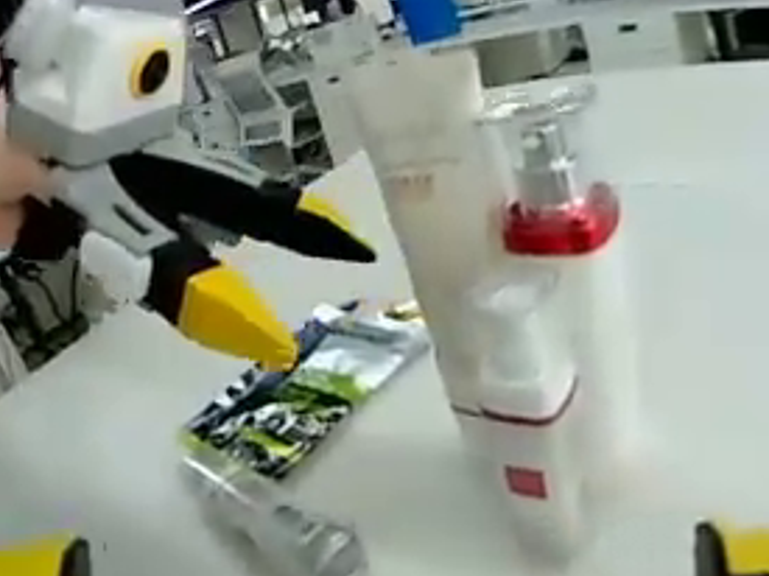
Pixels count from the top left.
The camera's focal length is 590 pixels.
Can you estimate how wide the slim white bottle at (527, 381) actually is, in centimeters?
3 centimeters
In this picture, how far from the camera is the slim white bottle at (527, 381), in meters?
0.17 meters
